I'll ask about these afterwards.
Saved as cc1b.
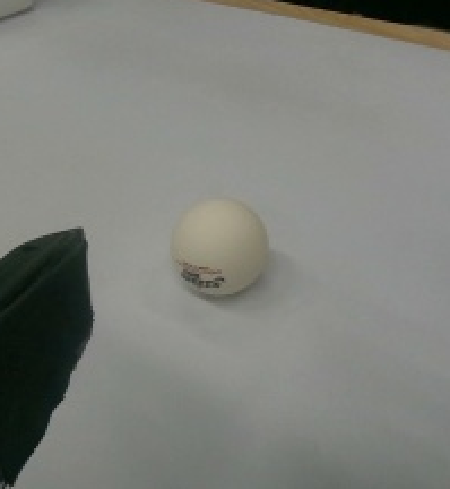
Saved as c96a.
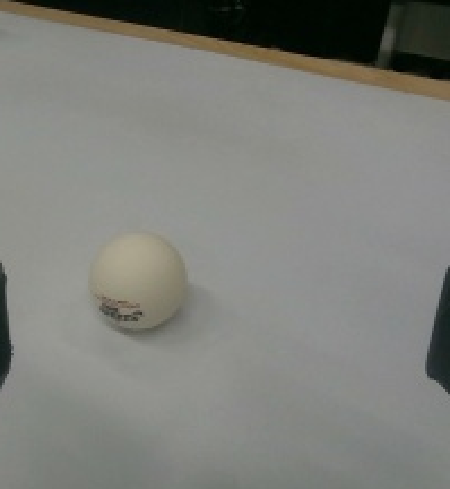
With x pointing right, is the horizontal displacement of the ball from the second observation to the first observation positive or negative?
Positive

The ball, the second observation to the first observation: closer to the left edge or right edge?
Right edge

